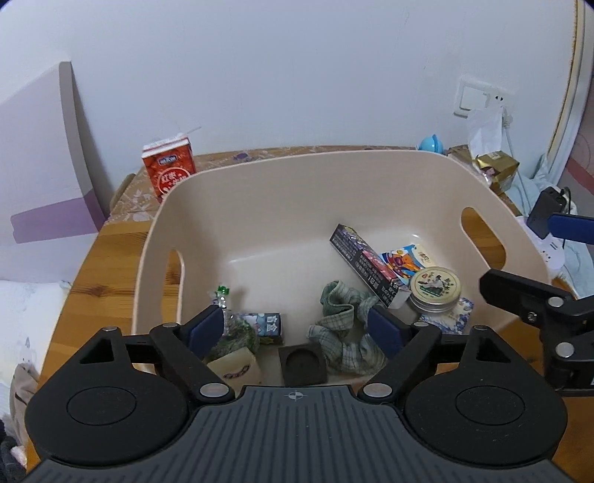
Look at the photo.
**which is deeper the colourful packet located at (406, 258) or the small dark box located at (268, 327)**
The colourful packet

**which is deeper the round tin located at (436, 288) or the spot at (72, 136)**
The spot at (72, 136)

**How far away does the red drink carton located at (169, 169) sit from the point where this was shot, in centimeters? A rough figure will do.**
About 28 centimeters

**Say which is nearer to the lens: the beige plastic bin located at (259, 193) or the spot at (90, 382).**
The spot at (90, 382)

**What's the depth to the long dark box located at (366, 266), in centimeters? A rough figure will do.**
About 27 centimeters

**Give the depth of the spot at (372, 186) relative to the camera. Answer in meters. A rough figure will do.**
About 0.28 meters

